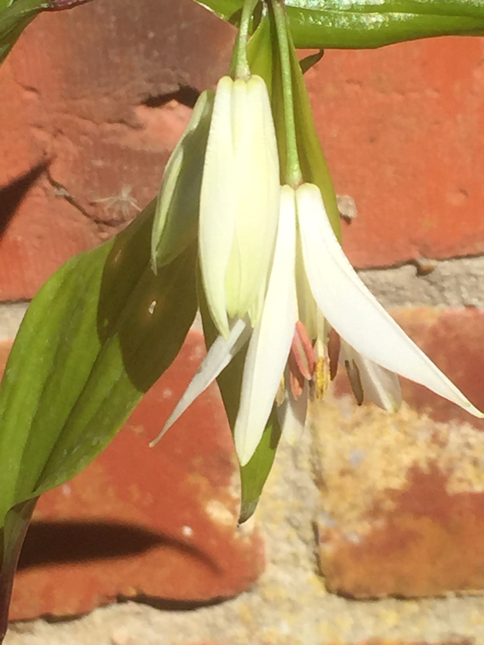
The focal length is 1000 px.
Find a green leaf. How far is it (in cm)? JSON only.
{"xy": [303, 114], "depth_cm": 14.4}
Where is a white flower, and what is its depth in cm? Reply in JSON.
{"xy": [239, 201], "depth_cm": 13.8}
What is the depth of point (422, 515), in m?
0.24
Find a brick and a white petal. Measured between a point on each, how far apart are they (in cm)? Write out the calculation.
Brick: pixel (144, 515), depth ≈ 23.6 cm
White petal: pixel (269, 337), depth ≈ 14.6 cm
Gap across the image ≈ 5.1 cm
Depth gap = 23.6 - 14.6 = 9.0 cm
Total distance = √(gap across the image² + depth gap²) = √(5.1² + 9.0²) = 10.3 cm
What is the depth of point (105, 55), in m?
0.21
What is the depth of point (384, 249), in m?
0.23
